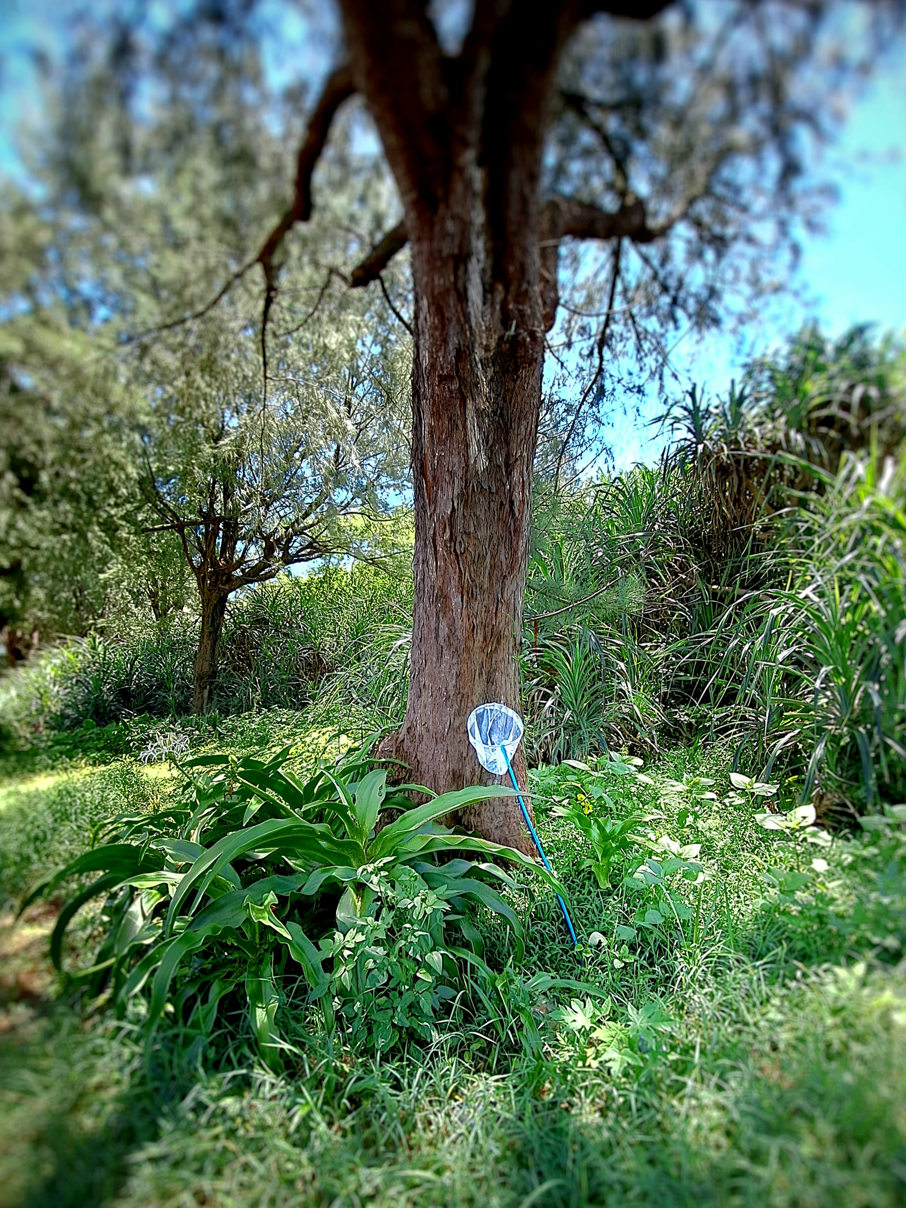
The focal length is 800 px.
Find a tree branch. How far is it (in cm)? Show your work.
Position in the image: (302, 190)
Edge pixels: (266, 390), (343, 64)
Span in pixels = √((343 − 266)² + (390 − 64)²) = 335 px
Physical span ≈ 120.6 cm
Distance from the camera = focal length × physical span / span in pixels = 800 × 120.6 / 335 = 288.0 cm
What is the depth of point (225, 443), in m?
3.858
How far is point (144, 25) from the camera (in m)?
2.589
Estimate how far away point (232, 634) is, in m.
4.187
